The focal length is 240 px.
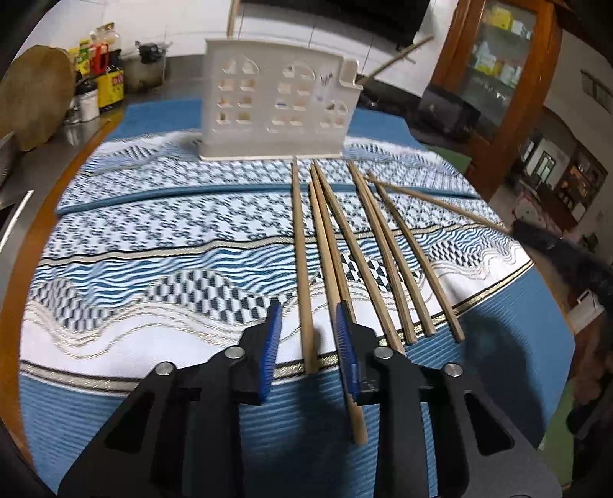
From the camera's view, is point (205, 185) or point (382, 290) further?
point (205, 185)

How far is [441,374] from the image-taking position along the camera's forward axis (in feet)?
0.202

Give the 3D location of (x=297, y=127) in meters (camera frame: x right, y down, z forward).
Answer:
(-0.014, -0.142, 0.253)

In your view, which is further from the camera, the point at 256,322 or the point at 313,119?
the point at 313,119

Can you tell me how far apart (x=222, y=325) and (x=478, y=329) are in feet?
0.718

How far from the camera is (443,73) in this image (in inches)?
39.54

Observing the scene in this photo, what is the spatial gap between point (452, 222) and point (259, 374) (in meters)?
0.305

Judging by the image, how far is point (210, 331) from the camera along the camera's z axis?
127 millimetres

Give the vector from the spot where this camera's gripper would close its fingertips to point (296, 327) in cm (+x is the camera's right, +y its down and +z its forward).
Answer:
(-0.8, 1.6, 1.3)

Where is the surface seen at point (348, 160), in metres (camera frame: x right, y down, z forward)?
(0.056, -0.123, 0.315)

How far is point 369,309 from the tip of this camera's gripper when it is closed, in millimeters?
55

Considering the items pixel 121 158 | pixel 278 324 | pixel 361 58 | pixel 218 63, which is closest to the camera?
pixel 278 324

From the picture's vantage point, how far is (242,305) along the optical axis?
0.144 m

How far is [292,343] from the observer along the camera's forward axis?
13.5cm

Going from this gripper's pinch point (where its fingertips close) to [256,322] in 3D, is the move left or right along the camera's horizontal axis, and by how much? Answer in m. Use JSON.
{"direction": "left", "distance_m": 0.032}

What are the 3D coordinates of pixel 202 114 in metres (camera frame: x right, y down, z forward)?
(-0.114, -0.143, 0.206)

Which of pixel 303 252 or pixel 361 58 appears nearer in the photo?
pixel 303 252

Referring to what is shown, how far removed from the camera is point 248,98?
20.5 centimetres

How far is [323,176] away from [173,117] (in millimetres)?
297

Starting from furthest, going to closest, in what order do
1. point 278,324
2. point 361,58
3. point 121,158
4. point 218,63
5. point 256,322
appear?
point 361,58
point 121,158
point 218,63
point 256,322
point 278,324

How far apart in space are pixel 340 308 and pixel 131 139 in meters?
0.369

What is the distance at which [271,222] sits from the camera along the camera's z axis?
0.653 ft

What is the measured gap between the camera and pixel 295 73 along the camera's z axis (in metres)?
0.197

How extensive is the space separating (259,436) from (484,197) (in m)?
1.534

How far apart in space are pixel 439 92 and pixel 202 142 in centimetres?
120.2

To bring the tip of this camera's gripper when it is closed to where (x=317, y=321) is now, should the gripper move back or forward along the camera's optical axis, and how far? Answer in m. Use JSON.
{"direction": "forward", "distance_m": 0.018}

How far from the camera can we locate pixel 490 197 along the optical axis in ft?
3.818
